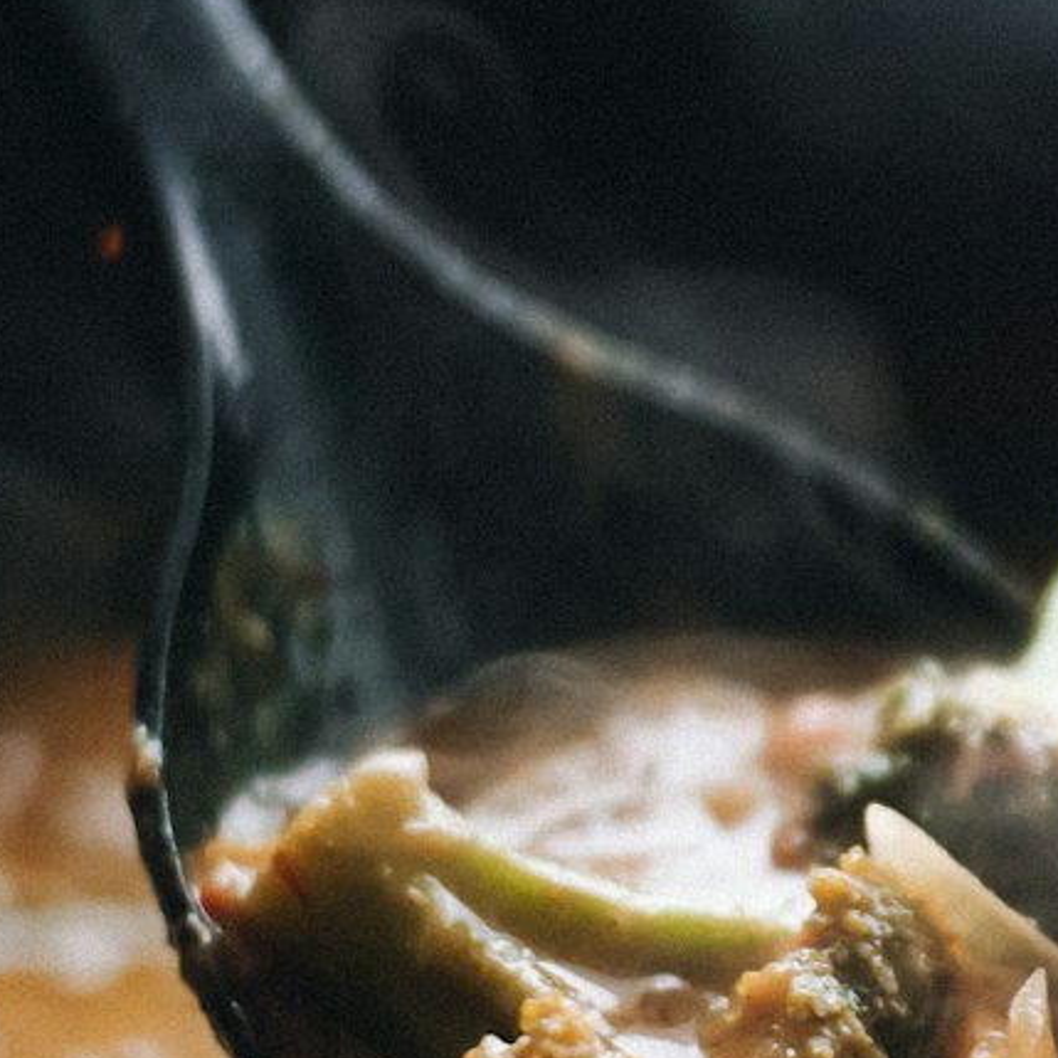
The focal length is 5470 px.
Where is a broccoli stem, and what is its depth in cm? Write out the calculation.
Pixel: (462, 921)
Opposite edges: (252, 886), (765, 960)
Size in pixels = sqrt((765 - 252)^2 + (960 - 886)^2) = 518 px
Physical size: about 3.1 cm
Distance from the camera = focal length * physical size / size in pixels = 5470 * 3.1 / 518 = 32.7 cm
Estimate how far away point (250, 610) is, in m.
0.376
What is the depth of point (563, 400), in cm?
40.5
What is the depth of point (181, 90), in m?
0.400
